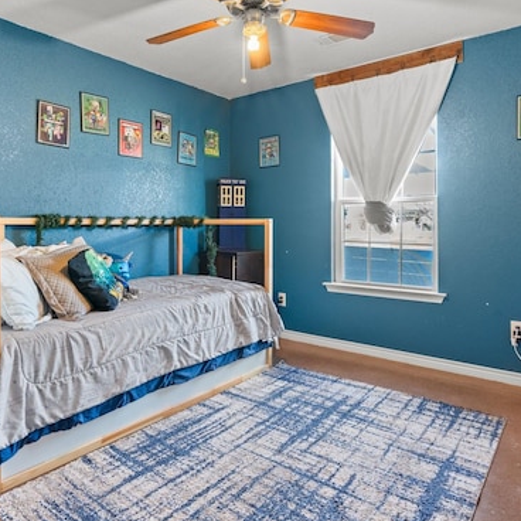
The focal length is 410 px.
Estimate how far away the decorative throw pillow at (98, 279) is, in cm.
217.2
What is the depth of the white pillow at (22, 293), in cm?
188.0
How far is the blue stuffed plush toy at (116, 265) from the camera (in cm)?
285.1
